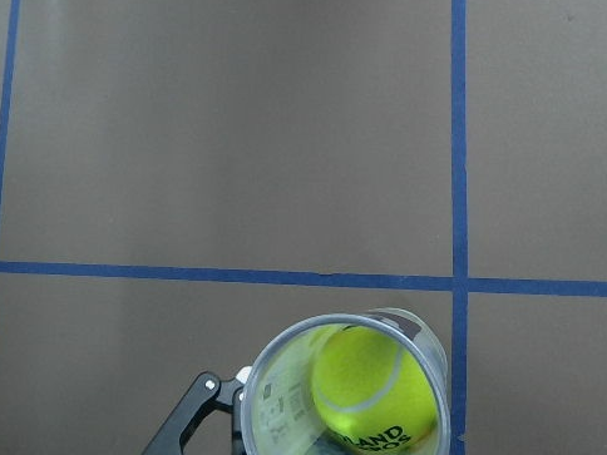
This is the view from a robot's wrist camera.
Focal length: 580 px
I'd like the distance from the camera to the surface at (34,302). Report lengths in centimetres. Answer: Looks like 49.0 cm.
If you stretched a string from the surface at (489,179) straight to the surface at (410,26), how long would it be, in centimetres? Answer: That's roughly 13.0 cm.
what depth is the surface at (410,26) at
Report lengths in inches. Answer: I'd say 17.3 in.
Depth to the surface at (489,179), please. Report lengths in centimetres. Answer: Looks like 41.4 cm.
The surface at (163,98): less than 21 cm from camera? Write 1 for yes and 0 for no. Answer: 0
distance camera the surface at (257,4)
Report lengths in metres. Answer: Estimated at 0.472 m.
